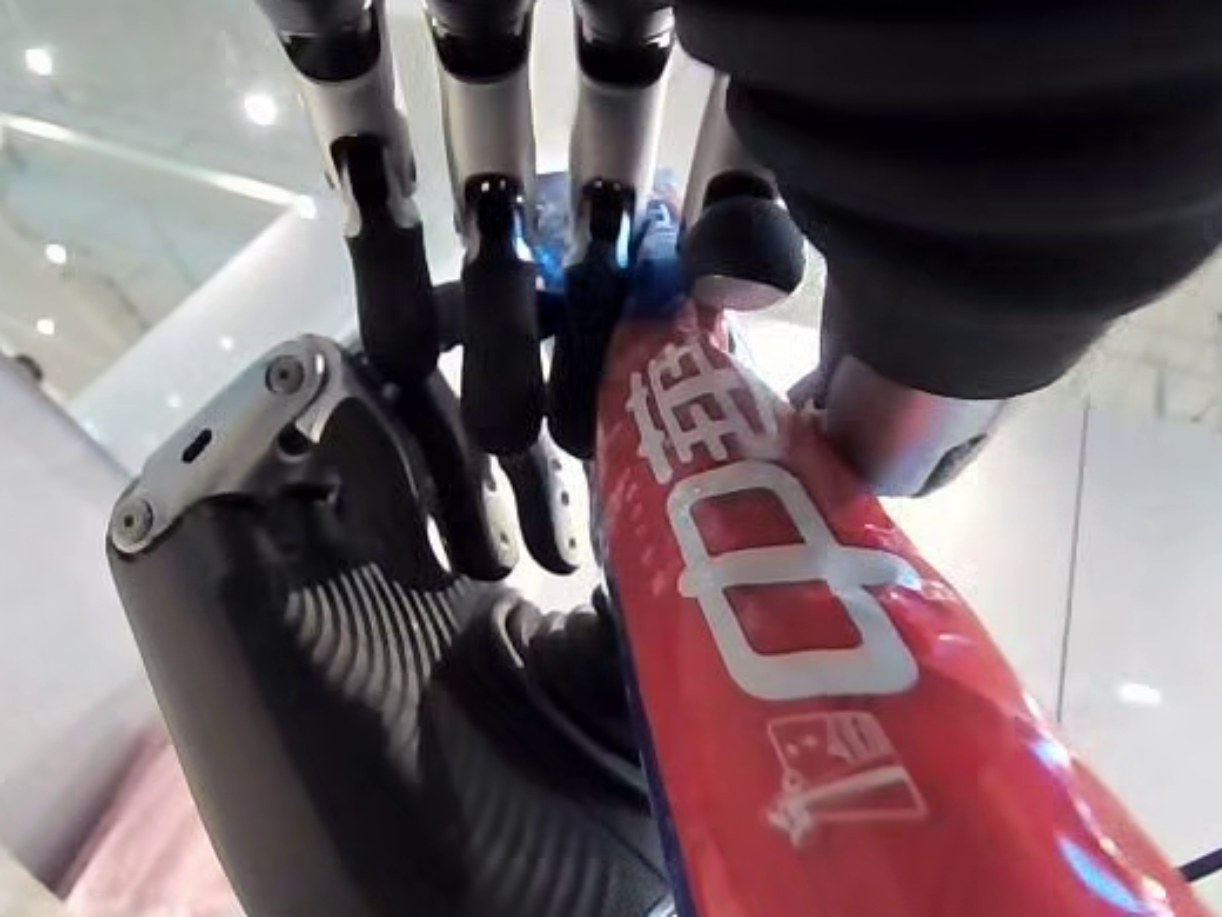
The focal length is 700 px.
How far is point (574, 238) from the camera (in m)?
0.161
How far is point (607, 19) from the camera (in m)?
0.123
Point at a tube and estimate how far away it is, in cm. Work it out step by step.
Location: (786, 605)
Edges: (662, 835), (963, 597)
Span in pixels = sqrt((963 - 662)^2 + (835 - 597)^2) = 384 px
True span ≈ 4.6 cm
Depth = focal length * true span / span in pixels = 700 * 4.6 / 384 = 8.4 cm
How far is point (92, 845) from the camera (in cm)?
69.5
